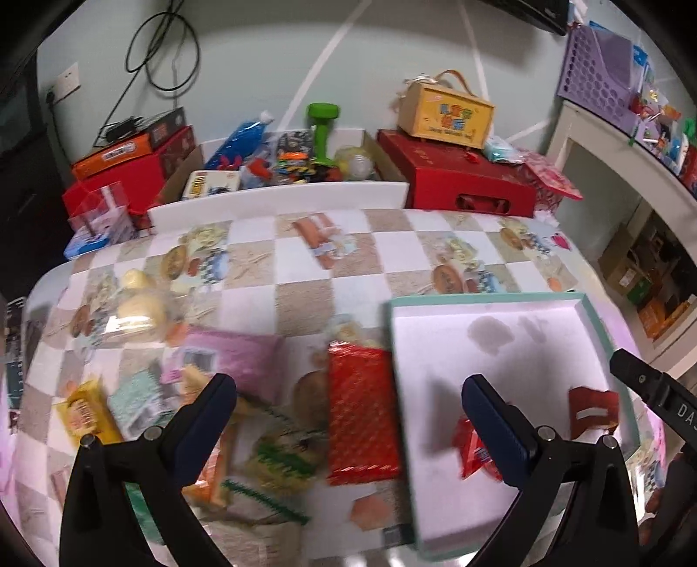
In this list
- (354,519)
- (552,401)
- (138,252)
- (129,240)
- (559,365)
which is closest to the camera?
(354,519)

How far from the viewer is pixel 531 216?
0.500 metres

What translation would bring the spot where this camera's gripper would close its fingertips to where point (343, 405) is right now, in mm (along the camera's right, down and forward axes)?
(-2, 47, 65)

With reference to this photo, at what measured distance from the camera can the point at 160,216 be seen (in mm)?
323

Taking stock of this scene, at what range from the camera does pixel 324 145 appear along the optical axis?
0.541 meters

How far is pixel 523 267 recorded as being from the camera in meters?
0.328

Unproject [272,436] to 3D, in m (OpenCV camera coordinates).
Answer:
(-0.054, 0.098, 0.169)

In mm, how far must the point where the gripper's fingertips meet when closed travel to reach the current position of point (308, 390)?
100

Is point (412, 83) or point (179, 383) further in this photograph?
point (412, 83)

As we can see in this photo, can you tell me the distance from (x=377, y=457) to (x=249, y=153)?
592mm

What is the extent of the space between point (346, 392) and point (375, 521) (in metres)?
0.110

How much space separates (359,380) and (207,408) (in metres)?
0.148

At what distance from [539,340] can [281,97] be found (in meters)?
0.665

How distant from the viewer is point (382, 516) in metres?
0.153

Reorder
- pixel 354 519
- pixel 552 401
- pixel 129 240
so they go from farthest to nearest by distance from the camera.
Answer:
pixel 129 240 → pixel 552 401 → pixel 354 519

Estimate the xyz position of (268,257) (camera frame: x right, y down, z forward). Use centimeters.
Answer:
(-9.2, -4.9, 30.1)

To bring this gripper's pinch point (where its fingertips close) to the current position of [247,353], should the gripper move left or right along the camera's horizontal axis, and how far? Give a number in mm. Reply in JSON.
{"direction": "left", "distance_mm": 78}

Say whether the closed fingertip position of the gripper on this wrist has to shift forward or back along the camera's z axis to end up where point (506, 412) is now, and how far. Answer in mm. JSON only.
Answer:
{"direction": "back", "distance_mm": 55}

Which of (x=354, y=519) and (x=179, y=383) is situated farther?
(x=179, y=383)

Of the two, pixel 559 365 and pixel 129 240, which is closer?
pixel 559 365

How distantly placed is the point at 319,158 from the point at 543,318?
545 millimetres

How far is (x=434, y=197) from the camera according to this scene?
0.444m

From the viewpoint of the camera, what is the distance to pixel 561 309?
27.8cm

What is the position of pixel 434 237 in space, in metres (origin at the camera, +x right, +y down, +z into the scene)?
(0.119, -0.085, 0.345)

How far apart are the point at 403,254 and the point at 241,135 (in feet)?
1.417

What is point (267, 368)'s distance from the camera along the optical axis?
0.201m

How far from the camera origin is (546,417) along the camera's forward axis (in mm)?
193
